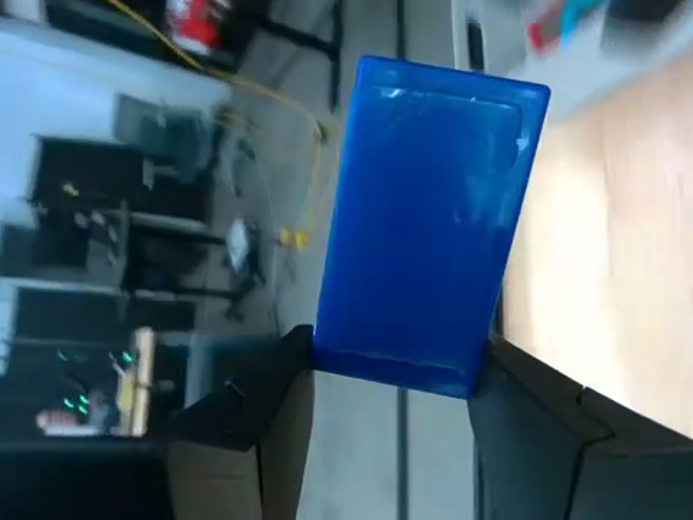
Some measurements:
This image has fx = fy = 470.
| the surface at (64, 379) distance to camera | 301.2 centimeters |
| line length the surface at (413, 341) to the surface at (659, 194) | 29.6 centimeters |
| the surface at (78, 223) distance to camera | 340.7 centimeters |
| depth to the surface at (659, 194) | 30.7 centimeters |
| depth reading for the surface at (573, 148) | 36.7 centimeters |
